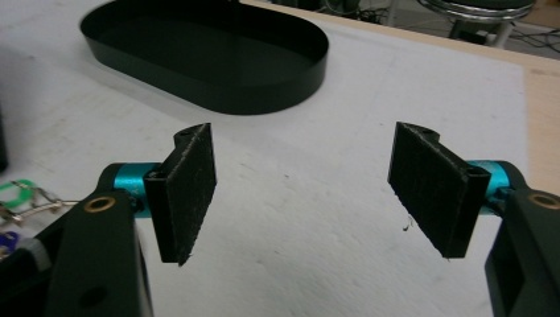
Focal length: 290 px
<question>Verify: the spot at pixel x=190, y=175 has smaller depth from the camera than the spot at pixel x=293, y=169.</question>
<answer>yes</answer>
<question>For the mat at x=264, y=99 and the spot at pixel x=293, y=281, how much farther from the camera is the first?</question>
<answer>8.5 cm</answer>
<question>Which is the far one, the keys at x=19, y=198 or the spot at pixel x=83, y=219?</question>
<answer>the keys at x=19, y=198</answer>
